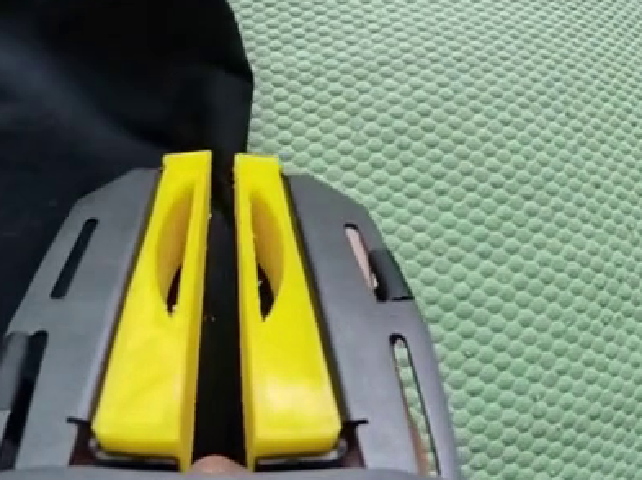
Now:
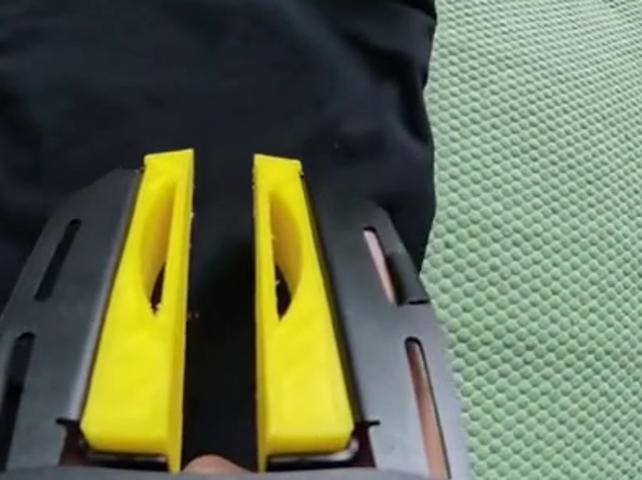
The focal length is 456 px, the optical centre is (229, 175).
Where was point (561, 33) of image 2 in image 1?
[455, 9]
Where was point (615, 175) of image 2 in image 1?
[567, 182]
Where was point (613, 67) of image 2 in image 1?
[536, 30]
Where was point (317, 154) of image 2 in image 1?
hidden
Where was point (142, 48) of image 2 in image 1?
out of view
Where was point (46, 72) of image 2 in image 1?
out of view
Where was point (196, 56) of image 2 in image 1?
out of view
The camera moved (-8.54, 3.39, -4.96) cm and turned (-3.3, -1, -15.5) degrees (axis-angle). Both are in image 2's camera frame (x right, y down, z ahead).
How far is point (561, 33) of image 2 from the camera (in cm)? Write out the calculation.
In image 1: (455, 9)
Lens distortion: too large to triangulate
Depth by eye ≈ 26.1 cm
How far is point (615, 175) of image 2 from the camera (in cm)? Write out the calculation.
In image 1: (567, 182)
Lens distortion: too large to triangulate
Depth by eye ≈ 21.9 cm
